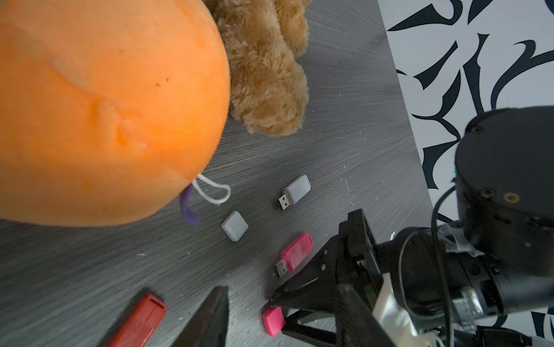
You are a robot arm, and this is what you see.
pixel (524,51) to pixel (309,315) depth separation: 28.6cm
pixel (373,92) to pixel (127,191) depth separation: 38.7cm
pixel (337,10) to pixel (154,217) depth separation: 26.6cm
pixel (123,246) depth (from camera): 14.4cm
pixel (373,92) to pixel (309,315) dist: 41.9cm
